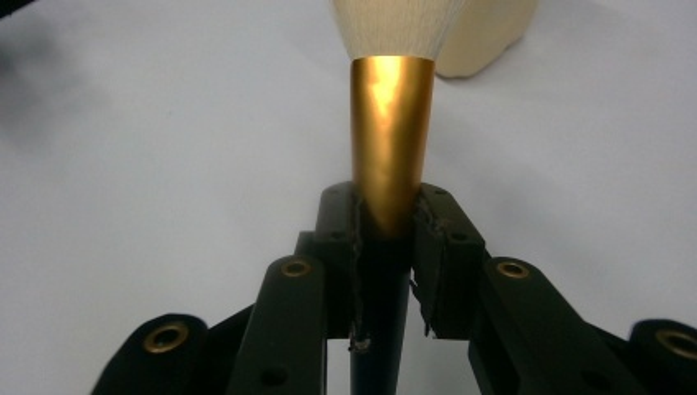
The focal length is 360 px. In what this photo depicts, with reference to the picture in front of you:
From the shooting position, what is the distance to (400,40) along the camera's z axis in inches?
3.06

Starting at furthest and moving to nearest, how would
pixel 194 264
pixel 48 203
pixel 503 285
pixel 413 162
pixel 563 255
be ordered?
pixel 48 203 → pixel 194 264 → pixel 563 255 → pixel 413 162 → pixel 503 285

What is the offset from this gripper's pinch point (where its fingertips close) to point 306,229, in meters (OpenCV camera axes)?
(-0.033, 0.012, 0.095)

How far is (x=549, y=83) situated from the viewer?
0.23m

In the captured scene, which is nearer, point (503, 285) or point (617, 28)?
point (503, 285)

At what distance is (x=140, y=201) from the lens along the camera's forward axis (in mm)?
230

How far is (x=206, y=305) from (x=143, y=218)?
0.244 ft

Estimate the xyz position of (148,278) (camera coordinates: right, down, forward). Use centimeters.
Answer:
(-11.5, 4.7, 20.6)

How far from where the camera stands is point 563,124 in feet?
0.72

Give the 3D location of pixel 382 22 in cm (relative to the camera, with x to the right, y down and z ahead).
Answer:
(0.7, -3.8, 7.7)

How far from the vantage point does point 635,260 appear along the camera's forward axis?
7.05 inches

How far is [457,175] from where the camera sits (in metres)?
0.21

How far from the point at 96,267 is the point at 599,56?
348 millimetres

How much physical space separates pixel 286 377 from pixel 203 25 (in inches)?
12.81

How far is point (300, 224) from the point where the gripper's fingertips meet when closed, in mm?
104

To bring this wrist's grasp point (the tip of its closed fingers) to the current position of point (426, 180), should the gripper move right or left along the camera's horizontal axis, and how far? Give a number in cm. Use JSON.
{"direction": "right", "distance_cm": 3.8}

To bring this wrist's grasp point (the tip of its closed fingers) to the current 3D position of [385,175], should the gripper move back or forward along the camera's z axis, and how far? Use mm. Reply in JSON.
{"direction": "back", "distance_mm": 25}

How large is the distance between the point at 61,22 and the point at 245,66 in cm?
20.2

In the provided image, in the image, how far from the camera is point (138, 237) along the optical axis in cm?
21.8

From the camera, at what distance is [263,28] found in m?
0.29

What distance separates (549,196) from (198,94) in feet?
0.81

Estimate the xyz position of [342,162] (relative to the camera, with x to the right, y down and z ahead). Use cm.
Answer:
(-0.3, -2.2, 22.5)

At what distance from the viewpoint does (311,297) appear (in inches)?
2.48

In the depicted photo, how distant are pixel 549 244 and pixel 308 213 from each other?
13.3 centimetres

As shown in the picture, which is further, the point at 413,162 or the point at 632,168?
the point at 632,168

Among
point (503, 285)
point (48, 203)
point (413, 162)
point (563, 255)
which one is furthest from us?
point (48, 203)

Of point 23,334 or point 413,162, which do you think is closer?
point 413,162
